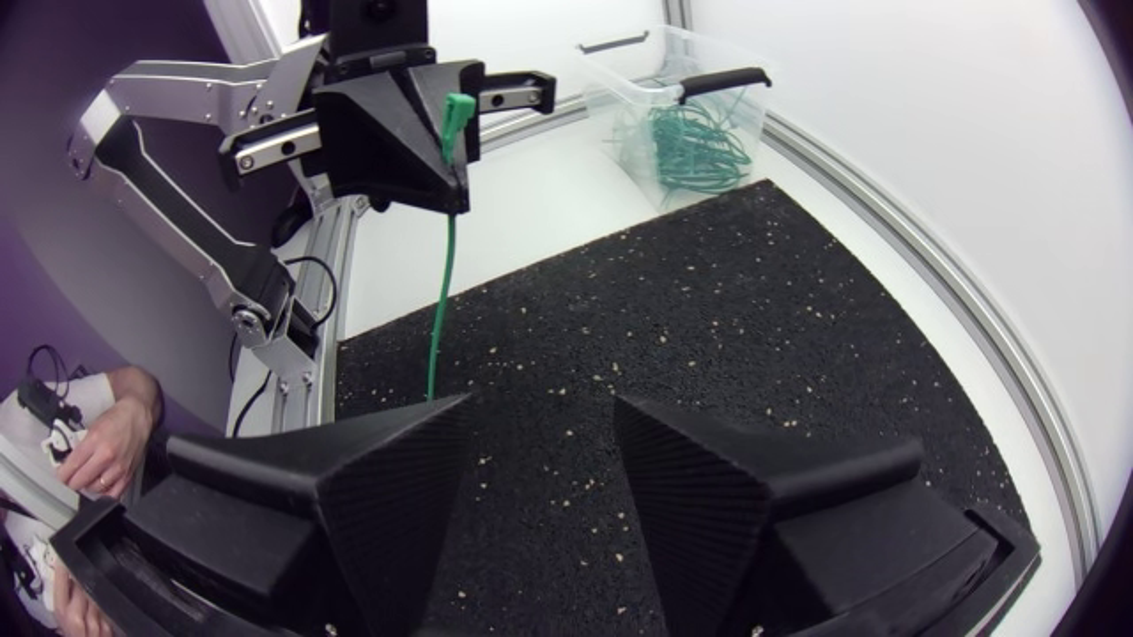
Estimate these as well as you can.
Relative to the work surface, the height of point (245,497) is 0.264 meters.
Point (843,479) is 0.246 meters above the work surface.
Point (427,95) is 0.269 meters above the work surface.
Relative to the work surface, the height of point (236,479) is 0.267 meters.
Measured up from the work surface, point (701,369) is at 0.000 meters.
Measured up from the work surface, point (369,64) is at 0.286 meters.
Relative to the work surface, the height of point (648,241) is 0.000 meters.
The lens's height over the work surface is 0.303 meters.
